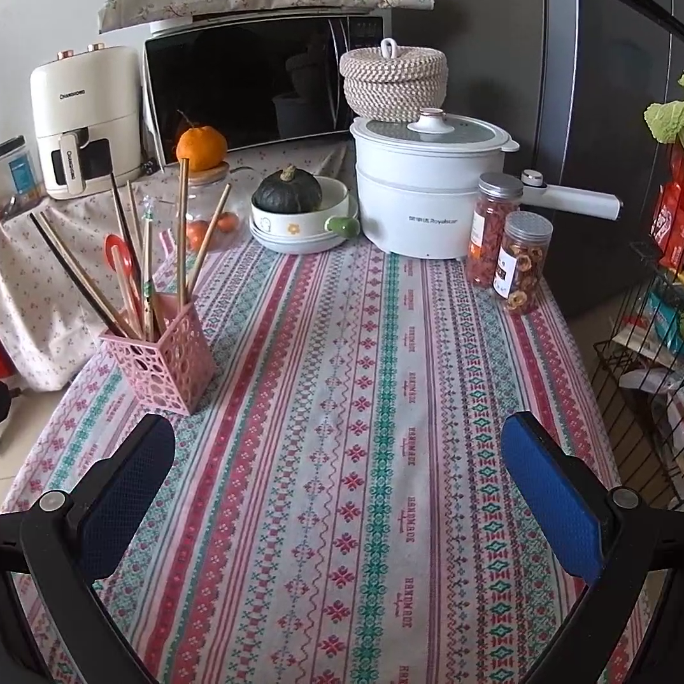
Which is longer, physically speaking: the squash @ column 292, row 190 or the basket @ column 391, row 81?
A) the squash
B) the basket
B) the basket
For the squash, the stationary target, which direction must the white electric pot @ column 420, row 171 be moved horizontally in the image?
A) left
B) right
A) left
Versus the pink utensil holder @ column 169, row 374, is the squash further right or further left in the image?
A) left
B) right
B) right
